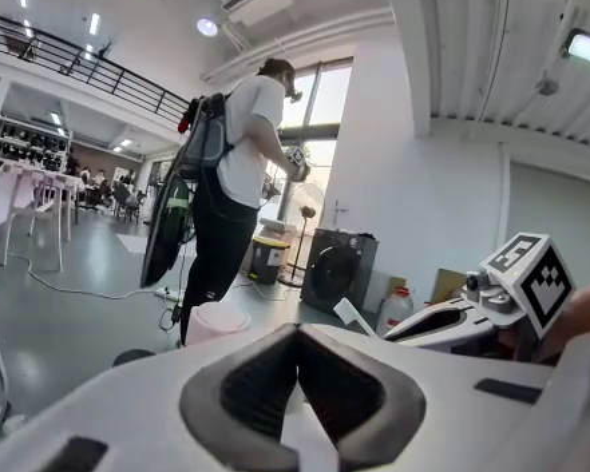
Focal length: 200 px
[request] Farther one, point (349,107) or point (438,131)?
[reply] point (349,107)
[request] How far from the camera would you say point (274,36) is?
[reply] 3.53 metres
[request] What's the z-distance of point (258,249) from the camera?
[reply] 2.49 metres
